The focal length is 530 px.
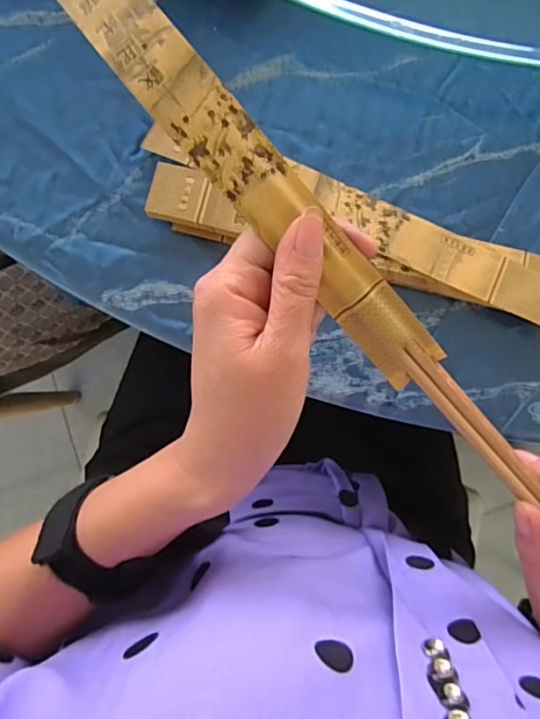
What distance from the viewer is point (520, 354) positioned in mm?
321

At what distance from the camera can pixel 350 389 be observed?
12.42 inches

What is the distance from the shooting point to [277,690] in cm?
20.2

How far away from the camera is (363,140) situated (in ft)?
1.057

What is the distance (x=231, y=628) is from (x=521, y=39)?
15.19 inches

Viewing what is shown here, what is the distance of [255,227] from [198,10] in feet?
0.651

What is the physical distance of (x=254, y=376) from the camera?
0.213 m

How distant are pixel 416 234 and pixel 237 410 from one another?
0.160 m

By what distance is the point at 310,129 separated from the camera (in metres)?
0.320

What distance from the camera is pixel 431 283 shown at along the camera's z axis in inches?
11.98

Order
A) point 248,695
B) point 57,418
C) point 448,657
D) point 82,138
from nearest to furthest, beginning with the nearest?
point 248,695 < point 448,657 < point 82,138 < point 57,418

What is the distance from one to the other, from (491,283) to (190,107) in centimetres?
19.6

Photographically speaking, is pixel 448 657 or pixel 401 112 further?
pixel 401 112

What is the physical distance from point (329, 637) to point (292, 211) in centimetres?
17.7

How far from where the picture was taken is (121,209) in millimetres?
314

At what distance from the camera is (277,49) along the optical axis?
1.053ft

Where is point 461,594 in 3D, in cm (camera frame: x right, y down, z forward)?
(10.2, 12.3, 29.3)

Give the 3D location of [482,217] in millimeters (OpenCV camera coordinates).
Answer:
(133, -90, 324)

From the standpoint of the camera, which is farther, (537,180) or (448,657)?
(537,180)

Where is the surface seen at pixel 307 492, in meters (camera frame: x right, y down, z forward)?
(0.030, 0.104, 0.434)

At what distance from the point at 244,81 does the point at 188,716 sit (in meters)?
0.320

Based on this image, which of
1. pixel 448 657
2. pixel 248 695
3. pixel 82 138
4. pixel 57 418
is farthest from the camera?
pixel 57 418

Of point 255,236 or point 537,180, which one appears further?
point 537,180
